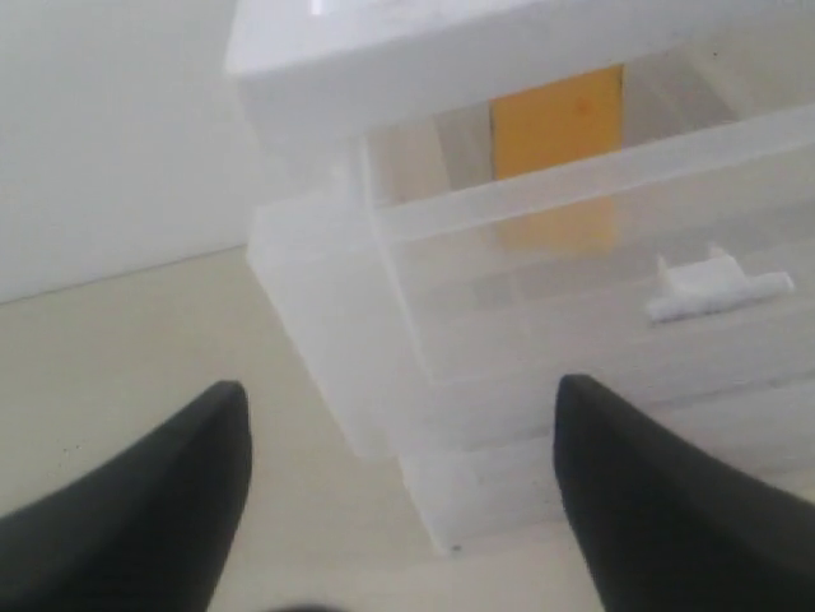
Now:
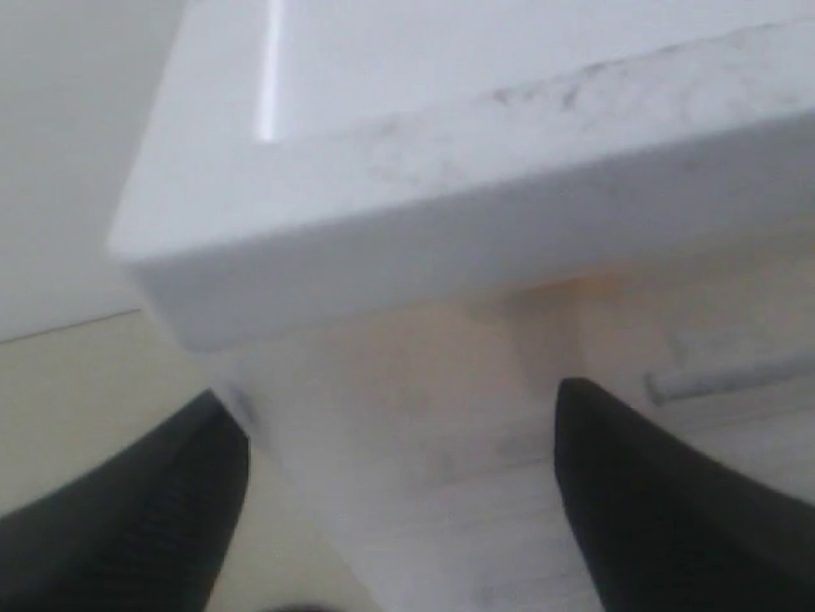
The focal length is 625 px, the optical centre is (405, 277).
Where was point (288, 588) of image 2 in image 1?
[301, 469]
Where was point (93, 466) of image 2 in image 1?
on the gripper
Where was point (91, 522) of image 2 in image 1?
on the gripper
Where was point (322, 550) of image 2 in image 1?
[330, 439]
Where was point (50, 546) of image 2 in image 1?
on the gripper
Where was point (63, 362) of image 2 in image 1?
[99, 304]
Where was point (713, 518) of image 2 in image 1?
on the gripper
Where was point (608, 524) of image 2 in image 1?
on the gripper
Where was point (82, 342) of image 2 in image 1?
[116, 287]
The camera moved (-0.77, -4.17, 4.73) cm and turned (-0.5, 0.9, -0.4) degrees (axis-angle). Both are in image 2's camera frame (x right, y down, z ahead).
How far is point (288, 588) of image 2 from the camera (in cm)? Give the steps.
Same point in image 1: (301, 469)
Lens distortion: small
Corrected for the turn = (301, 469) rotated by (0.5, -0.9, 0.4) degrees = (290, 463)
Disparity in y = 463 - 588 = -125 px
Pixels from centre = 463 - 277 = 186 px
Depth = (focal length * move down - pixels from centre * move ahead) / disparity = (625 * (-4.17) - 186 * 4.73) / (-125) = (-2606.25 - 879.78) / (-125) = -3486.03 / (-125) = 27.9 cm
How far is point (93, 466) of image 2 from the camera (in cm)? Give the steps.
Same point in image 1: it moves with the camera, so can't triangulate
Depth by eye: about 7.8 cm
